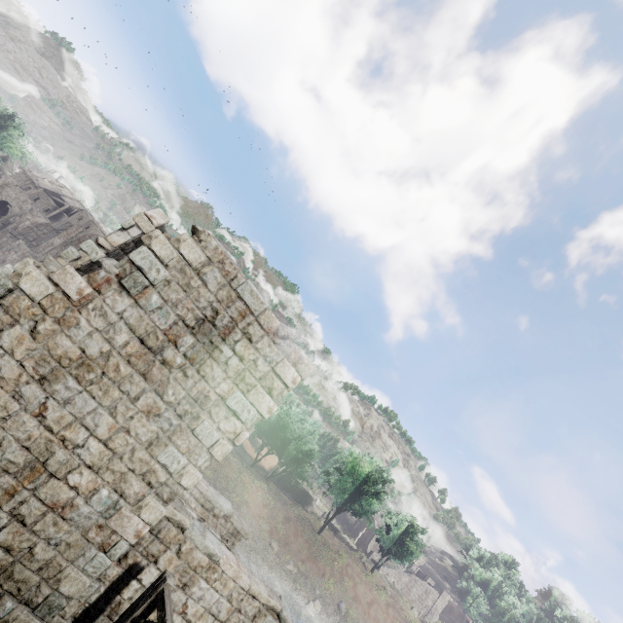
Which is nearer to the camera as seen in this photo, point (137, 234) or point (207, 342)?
point (207, 342)

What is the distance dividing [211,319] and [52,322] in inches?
108

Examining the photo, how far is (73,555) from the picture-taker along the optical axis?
5707 millimetres

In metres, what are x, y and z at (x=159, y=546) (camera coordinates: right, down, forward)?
(-3.56, 5.50, 7.29)

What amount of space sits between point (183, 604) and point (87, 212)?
202 ft

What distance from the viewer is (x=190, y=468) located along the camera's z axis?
6.46 m

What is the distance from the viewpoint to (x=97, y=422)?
586cm

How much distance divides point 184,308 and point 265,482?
4357cm

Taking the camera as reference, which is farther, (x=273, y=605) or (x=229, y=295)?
(x=273, y=605)

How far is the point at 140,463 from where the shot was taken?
6148 mm

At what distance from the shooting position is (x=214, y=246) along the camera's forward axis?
6.73 metres

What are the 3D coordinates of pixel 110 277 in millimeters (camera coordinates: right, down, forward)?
(-3839, -641, 5949)

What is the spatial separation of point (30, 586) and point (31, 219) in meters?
47.8

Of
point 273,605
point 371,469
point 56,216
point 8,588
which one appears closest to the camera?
point 8,588

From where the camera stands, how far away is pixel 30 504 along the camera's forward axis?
5461mm

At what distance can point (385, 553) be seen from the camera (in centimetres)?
4428

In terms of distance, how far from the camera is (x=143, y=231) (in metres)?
9.70

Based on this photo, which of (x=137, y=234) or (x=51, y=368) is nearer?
(x=51, y=368)

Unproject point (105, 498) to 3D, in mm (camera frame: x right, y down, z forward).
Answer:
(-3906, 3555, 5910)

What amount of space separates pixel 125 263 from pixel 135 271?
0.83 feet

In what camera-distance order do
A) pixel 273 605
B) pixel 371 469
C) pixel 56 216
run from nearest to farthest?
pixel 273 605 < pixel 371 469 < pixel 56 216

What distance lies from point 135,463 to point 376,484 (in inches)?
1764

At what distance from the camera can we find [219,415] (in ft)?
22.2
